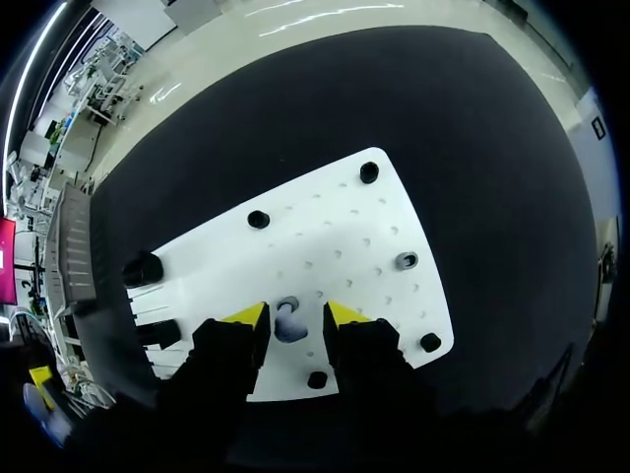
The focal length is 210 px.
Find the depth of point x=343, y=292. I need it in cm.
13
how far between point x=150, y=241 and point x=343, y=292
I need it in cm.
20
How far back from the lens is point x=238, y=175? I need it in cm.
16
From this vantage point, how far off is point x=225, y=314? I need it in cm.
14
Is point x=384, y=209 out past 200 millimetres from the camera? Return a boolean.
False
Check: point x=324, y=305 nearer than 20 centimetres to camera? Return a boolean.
True
